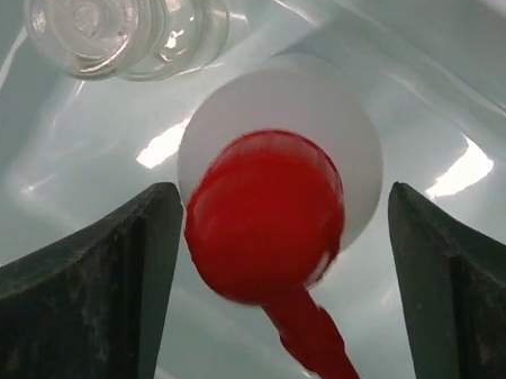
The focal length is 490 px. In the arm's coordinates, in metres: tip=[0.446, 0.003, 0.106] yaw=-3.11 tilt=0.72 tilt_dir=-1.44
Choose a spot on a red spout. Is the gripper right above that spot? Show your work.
Red spout: at (267, 202)
Going straight down, the gripper lands at: (283, 194)
Error right in the image ≈ 0.004 m
Error up in the image ≈ 0.015 m
Image right, in the arm's axes = (cos(yaw), sin(yaw)) = (cos(-3.11), sin(-3.11)) = (-1.000, -0.032)
Image up, in the arm's axes = (-sin(yaw), cos(yaw)) = (0.032, -1.000)
Move = error right × image right + error up × image up = 0.004 × (-1.000, -0.032) + 0.015 × (0.032, -1.000) = (-0.004, -0.015) m
Goal = tip + move = (0.446, 0.003) + (-0.004, -0.015) = (0.442, -0.012) m
Length of the move = √((-0.004)² + (-0.015)²) = 0.016 m
Lined up (within 0.02 m)? 0.016 < 0.02, so yes
